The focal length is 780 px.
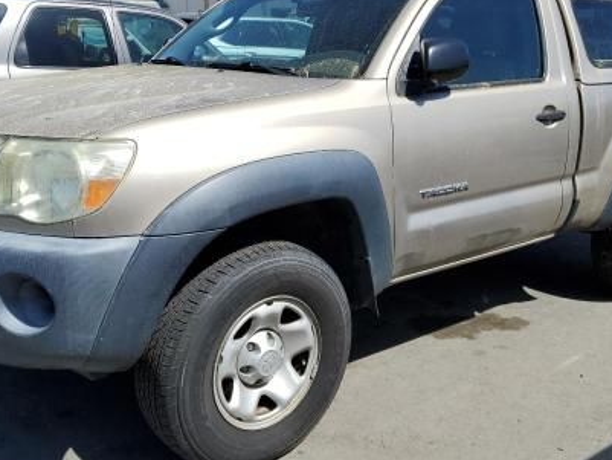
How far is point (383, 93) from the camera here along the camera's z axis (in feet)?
10.5

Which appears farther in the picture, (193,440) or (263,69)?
(263,69)

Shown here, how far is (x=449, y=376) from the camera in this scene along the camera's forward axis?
381cm

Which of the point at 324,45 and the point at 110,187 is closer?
the point at 110,187

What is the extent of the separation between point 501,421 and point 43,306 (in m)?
1.97

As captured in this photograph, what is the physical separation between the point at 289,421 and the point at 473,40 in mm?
1985

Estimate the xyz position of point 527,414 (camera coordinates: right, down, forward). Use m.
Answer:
(0.97, 0.81, 3.43)

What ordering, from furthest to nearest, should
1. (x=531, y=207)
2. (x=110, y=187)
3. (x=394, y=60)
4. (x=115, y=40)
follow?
(x=115, y=40), (x=531, y=207), (x=394, y=60), (x=110, y=187)

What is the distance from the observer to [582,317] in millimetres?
4620

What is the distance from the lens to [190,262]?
2608 millimetres

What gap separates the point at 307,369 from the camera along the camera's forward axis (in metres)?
3.09

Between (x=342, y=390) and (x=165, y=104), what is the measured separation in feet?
5.23

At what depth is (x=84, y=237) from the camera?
2.48 m

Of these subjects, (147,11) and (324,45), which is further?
(147,11)

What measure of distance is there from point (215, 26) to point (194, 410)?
2312 mm

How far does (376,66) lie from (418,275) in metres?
0.98

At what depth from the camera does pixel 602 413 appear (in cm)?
344

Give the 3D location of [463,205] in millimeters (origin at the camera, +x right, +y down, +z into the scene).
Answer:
(714, -111, 3552)

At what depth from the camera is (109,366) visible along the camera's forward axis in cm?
256

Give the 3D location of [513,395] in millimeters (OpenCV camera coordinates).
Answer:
(959, 761, 3627)

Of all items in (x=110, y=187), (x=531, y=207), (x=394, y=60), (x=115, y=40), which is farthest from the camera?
(x=115, y=40)

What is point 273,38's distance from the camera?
3795 millimetres

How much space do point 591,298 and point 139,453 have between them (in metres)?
3.10
